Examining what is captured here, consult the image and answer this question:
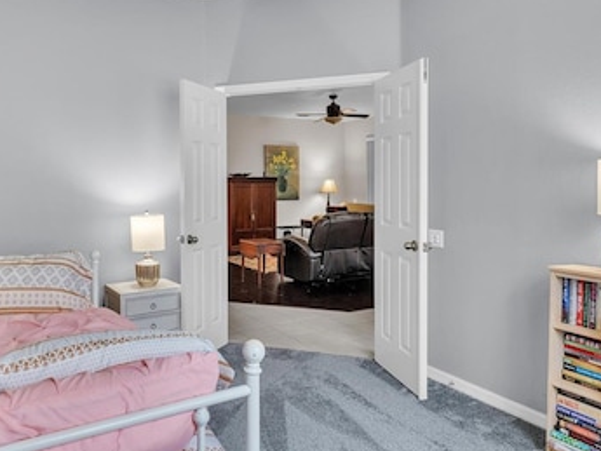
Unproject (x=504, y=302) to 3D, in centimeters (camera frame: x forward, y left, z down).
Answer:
(313, -114, 43)

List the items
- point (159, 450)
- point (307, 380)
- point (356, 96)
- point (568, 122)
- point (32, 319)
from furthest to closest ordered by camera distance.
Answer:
point (356, 96)
point (307, 380)
point (568, 122)
point (32, 319)
point (159, 450)

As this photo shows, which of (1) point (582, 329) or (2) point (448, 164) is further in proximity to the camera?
(2) point (448, 164)

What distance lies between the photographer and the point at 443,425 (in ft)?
9.48

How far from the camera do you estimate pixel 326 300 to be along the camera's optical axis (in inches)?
224

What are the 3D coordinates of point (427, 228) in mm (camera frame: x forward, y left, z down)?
(3301, -773, 12)

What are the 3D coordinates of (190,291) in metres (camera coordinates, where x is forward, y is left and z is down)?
(3.54, 0.82, 0.48)

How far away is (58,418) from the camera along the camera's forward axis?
103cm

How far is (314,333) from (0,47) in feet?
11.0

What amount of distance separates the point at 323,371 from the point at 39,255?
2.10 metres

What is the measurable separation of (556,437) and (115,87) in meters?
3.36

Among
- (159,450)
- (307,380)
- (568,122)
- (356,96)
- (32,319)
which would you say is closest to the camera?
(159,450)

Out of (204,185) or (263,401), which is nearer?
(263,401)

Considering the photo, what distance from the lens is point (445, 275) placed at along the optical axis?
348cm

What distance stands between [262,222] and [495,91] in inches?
224

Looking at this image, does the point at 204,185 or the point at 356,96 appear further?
the point at 356,96

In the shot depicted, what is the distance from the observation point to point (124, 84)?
138 inches

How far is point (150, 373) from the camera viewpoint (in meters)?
1.19

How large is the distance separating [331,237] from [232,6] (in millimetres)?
2956

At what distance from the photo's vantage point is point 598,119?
2646mm

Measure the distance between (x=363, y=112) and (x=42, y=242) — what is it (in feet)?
20.7

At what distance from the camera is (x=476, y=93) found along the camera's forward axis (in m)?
3.18

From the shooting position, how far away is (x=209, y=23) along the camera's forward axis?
3.84 m
